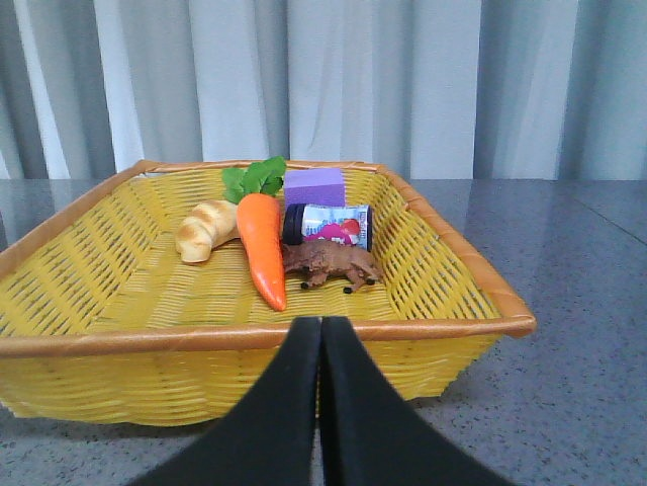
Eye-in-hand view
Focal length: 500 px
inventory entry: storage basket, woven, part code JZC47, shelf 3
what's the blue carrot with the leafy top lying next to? the carrot is orange, not blue, and it's by a brown animal figure
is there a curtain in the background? yes, a pale one
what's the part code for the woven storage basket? JZC47
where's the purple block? it's in the yellow basket, just behind the can-like thing with the pink label.
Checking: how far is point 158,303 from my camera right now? 37.0 centimeters
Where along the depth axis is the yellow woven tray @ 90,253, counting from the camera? 37.1 centimeters
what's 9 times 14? 126
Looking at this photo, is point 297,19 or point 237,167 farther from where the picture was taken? point 297,19
